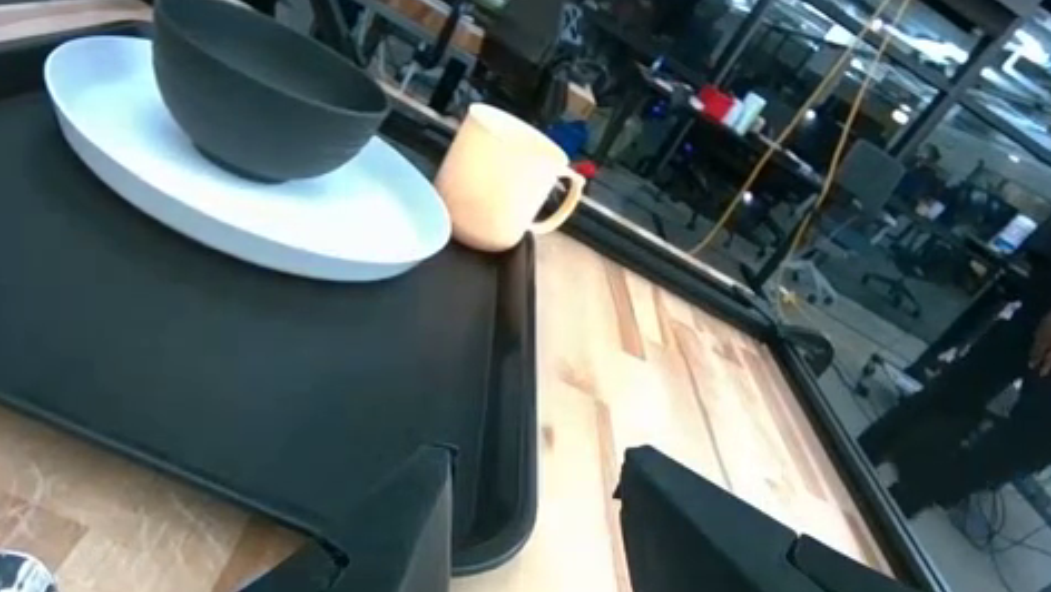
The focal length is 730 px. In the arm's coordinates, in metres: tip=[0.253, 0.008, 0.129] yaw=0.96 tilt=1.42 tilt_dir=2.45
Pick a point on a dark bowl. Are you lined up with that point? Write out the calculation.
Dark bowl: at (268, 87)
Going straight down, the gripper lands: below the picture
Gap right in the picture ≈ -0.114 m
Gap up in the picture ≈ 0.328 m
Picture right, in the arm's axes = (cos(yaw), sin(yaw)) = (cos(0.96), sin(0.96)) = (0.574, 0.819)
Picture up, in the arm's axes = (-sin(yaw), cos(yaw)) = (-0.819, 0.574)
Move = gap right * picture right + gap up * picture up = -0.114 * (0.574, 0.819) + 0.328 * (-0.819, 0.574) = (-0.334, 0.095) m
New position = tip + move = (0.253, 0.008) + (-0.334, 0.095) = (-0.081, 0.103) m
Distance to move = sqrt((-0.334)^2 + 0.095^2) = 0.347 m
Lined up (within 0.02 m)? 0.347 >= 0.02, so no
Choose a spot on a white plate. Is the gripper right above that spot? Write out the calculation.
White plate: at (257, 188)
Going straight down, the gripper lands: below the picture
Gap right in the picture ≈ -0.108 m
Gap up in the picture ≈ 0.366 m
Picture right, in the arm's axes = (cos(yaw), sin(yaw)) = (cos(0.96), sin(0.96)) = (0.574, 0.819)
Picture up, in the arm's axes = (-sin(yaw), cos(yaw)) = (-0.819, 0.574)
Move = gap right * picture right + gap up * picture up = -0.108 * (0.574, 0.819) + 0.366 * (-0.819, 0.574) = (-0.362, 0.122) m
New position = tip + move = (0.253, 0.008) + (-0.362, 0.122) = (-0.109, 0.130) m
Distance to move = sqrt((-0.362)^2 + 0.122^2) = 0.382 m
Lined up (within 0.02 m)? 0.382 >= 0.02, so no
